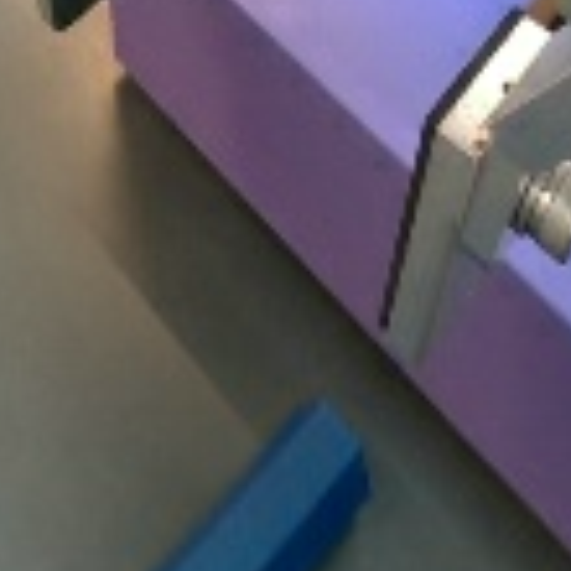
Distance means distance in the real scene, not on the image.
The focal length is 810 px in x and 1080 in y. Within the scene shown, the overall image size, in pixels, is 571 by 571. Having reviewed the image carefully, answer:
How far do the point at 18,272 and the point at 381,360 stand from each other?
9.8 centimetres

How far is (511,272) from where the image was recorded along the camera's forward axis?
16.6 cm

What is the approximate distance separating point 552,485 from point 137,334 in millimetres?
103

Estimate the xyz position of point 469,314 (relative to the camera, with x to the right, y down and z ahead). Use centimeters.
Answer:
(3.9, 0.5, 18.0)

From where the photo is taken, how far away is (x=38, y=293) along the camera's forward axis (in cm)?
21.1

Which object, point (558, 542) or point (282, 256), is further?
point (282, 256)

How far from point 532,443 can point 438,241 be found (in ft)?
0.267

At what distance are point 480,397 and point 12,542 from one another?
0.111 m

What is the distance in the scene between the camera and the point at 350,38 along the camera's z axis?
0.186 metres

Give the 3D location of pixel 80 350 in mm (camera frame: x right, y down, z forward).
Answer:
(-53, 13, 205)

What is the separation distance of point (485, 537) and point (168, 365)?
0.083 metres

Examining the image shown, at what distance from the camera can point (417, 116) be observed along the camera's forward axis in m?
0.178

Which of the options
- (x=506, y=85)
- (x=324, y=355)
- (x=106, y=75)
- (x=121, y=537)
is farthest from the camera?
(x=106, y=75)

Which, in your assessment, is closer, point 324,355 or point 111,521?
point 111,521

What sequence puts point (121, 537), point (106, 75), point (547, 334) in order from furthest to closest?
point (106, 75), point (121, 537), point (547, 334)

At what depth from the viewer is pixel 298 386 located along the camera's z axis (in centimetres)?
20.9

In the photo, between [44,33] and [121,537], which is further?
[44,33]

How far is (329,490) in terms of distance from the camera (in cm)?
17.7

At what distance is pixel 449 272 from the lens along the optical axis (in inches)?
4.66

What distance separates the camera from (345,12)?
0.189 m

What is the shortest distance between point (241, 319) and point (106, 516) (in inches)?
2.09

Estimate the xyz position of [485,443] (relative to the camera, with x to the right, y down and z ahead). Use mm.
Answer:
(46, 28, 197)

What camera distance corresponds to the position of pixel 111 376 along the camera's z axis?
0.204 metres
